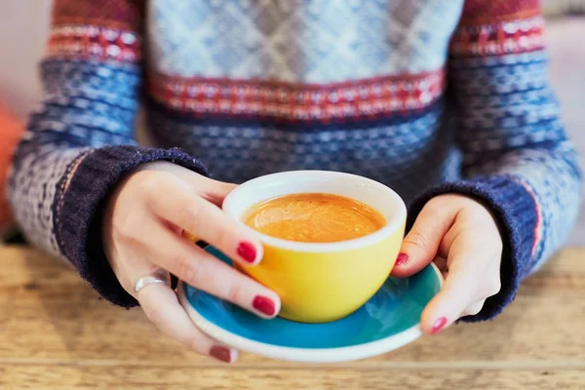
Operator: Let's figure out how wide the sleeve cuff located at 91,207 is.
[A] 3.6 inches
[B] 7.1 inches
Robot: [A] 3.6 inches
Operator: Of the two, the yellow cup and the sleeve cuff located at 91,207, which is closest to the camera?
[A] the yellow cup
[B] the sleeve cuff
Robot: [A] the yellow cup
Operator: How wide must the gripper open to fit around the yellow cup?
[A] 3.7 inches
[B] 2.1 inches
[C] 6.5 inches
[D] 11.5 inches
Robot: [A] 3.7 inches
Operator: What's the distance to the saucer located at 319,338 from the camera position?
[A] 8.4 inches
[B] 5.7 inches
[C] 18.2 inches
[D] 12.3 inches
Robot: [C] 18.2 inches
